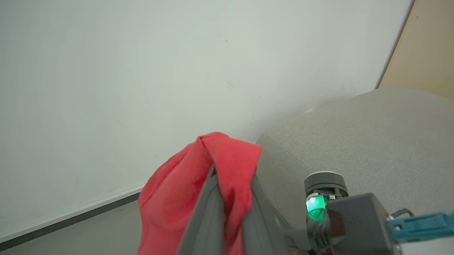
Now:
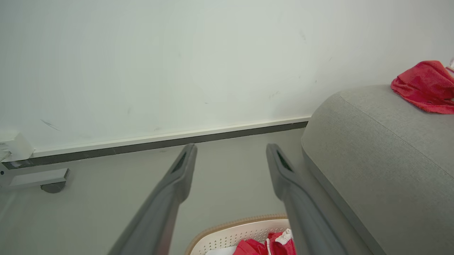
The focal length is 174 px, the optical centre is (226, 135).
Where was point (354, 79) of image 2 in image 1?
[285, 106]
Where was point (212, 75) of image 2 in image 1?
[156, 132]
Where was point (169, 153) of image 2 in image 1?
[128, 210]
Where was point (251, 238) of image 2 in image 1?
out of view
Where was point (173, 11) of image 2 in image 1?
[105, 89]
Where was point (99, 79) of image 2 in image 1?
[39, 160]
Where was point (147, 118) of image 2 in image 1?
[97, 183]
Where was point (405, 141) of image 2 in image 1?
[315, 172]
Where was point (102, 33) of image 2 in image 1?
[35, 120]
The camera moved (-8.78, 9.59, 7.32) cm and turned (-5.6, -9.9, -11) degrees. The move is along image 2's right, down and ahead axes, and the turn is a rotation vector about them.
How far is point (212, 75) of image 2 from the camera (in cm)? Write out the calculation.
In image 1: (156, 132)
Lens distortion: small
With the camera's turn undone = (156, 132) rotated by (5.6, 9.9, 11) degrees = (192, 106)
Shift in y = 106 − 75 = 31 px
Pixels from centre = 106 − 135 = -29 px
Depth = (focal length × move down − pixels from centre × move ahead) / shift = (174 × 9.59 − (-29) × 7.32) / 31 = (1668.66 − (-212.28)) / 31 = 1880.94 / 31 = 60.7 cm
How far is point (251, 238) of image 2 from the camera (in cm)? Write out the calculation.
In image 1: out of view, so can't triangulate
Estimated depth ≈ 42.6 cm
